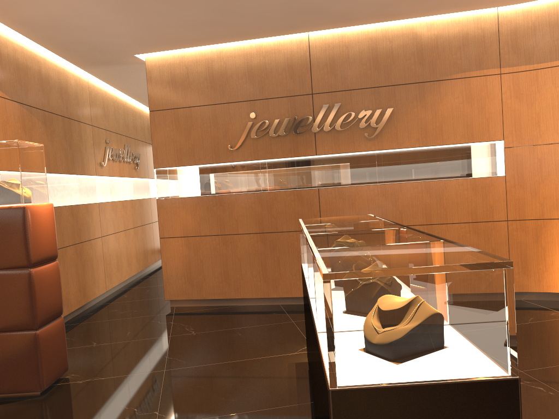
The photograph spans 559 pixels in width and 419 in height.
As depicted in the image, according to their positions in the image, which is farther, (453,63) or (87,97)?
(87,97)

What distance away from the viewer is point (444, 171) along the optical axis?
5648mm

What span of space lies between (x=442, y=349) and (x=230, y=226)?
4798 millimetres

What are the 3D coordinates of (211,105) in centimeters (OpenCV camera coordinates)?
(-86, -132, 614)

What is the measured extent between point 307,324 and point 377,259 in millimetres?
1731

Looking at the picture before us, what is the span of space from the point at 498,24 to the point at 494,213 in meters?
2.13

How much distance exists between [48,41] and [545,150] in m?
5.68

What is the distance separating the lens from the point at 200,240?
628 cm

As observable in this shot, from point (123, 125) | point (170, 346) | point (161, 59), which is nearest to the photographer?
point (170, 346)

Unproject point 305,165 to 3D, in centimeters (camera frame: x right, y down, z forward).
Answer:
(32, -55, 596)

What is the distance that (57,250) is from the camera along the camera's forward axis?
13.6 feet

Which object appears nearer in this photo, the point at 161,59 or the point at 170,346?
the point at 170,346

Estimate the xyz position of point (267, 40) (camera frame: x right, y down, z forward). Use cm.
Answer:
(-15, -208, 595)

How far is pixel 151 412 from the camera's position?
11.1 feet

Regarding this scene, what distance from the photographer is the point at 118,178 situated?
8175 millimetres

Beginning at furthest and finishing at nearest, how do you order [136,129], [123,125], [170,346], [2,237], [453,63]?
[136,129] → [123,125] → [453,63] → [170,346] → [2,237]

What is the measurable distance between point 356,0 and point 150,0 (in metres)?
2.01

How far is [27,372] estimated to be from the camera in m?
3.76

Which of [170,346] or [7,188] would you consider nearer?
[7,188]

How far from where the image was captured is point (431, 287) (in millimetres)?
1527

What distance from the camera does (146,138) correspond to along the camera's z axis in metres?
10.0

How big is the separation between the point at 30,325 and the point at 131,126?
5.93 metres

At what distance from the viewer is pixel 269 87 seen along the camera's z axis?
598 cm
